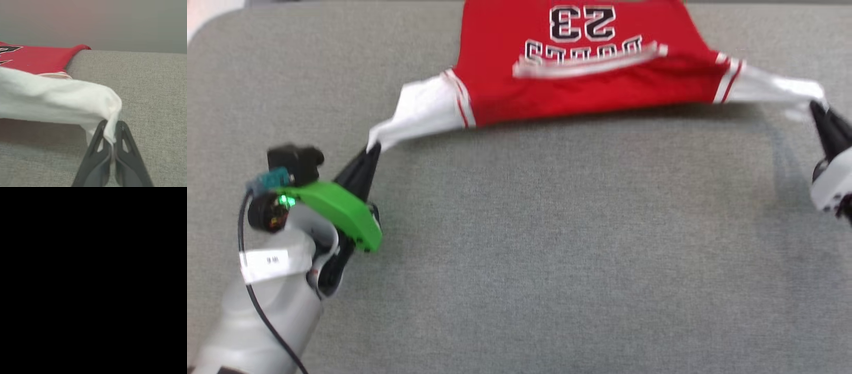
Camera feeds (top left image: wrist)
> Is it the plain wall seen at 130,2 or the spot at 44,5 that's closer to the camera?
The plain wall seen at 130,2
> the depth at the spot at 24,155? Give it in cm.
Roughly 18.2 cm
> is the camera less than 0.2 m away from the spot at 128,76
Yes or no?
No
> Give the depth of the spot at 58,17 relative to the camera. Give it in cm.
Roughly 48.5 cm
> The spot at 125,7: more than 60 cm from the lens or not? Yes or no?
No
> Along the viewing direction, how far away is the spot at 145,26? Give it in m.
Roughly 0.435 m
